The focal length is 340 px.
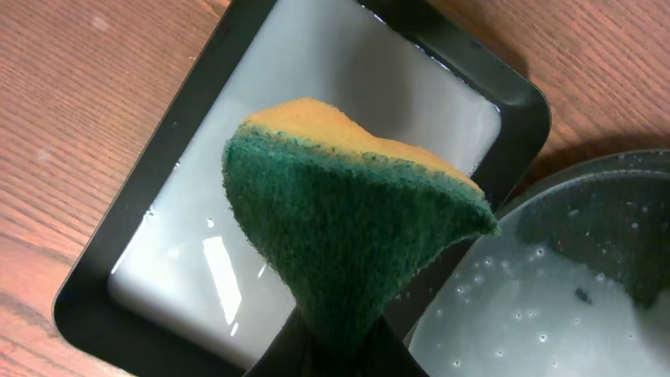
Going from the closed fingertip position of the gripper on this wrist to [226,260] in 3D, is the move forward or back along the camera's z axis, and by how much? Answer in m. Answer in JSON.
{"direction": "forward", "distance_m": 0.138}

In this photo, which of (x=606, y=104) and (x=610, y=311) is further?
(x=610, y=311)

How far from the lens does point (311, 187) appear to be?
63 millimetres

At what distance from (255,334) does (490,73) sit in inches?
9.25

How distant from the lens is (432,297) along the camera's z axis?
0.219 meters

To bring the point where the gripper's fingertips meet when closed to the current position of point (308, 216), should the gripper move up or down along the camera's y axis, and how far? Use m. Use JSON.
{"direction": "up", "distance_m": 0.028}

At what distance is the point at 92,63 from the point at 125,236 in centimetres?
10.9

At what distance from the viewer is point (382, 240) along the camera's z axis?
66 millimetres

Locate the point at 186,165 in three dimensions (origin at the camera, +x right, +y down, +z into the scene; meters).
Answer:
(-0.098, -0.015, 0.220)

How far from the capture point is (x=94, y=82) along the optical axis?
21.0 centimetres

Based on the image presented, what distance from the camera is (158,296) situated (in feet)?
0.765

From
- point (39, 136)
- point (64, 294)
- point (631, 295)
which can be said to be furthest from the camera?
point (631, 295)

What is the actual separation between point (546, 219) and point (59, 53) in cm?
34.1

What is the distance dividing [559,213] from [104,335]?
1.040ft

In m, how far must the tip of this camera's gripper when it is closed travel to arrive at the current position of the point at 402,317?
0.155

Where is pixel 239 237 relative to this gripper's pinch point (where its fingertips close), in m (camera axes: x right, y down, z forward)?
(-0.066, -0.001, 0.137)

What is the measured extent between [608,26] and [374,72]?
167mm

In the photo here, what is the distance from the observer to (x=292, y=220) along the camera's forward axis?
0.066 m

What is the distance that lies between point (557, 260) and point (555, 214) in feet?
0.121

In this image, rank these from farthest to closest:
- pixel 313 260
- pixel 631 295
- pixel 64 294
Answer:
pixel 631 295 > pixel 64 294 > pixel 313 260

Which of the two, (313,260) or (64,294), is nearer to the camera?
(313,260)

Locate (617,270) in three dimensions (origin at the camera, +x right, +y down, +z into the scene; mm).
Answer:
(216, 63, 259)

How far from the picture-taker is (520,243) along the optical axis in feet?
0.814

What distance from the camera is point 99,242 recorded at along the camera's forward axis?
193 mm

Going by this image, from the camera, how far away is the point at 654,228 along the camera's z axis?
0.255 metres

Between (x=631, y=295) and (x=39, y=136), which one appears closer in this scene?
(x=39, y=136)

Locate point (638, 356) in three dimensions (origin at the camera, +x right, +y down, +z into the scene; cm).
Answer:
(24.5, 13.7, 27.4)
